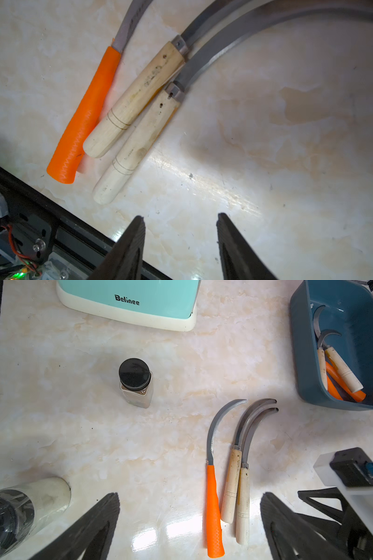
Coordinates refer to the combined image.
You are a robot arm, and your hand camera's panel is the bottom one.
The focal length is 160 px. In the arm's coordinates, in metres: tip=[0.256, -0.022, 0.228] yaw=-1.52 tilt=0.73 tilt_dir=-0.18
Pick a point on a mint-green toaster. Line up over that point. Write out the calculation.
Mint-green toaster: pixel (129, 309)
Spot straight below the gripper: (166, 470)
Gap right in the picture ~ -0.082 m
Gap up in the picture ~ 0.286 m
Picture right, in the arm's axes = (cos(yaw), sin(yaw)) = (cos(-1.52), sin(-1.52)) = (0.051, -0.999)
Picture up, in the arm's axes = (-sin(yaw), cos(yaw)) = (0.999, 0.051)
Move = gap right * picture right + gap up * picture up = -0.082 * (0.051, -0.999) + 0.286 * (0.999, 0.051) = (0.282, 0.097) m
New position = tip + move = (0.256, -0.022) + (0.282, 0.097) = (0.538, 0.075) m
Length of the move = sqrt(0.282**2 + 0.097**2) = 0.298 m
Lined up before moving (within 0.02 m)? 0.298 >= 0.02, so no
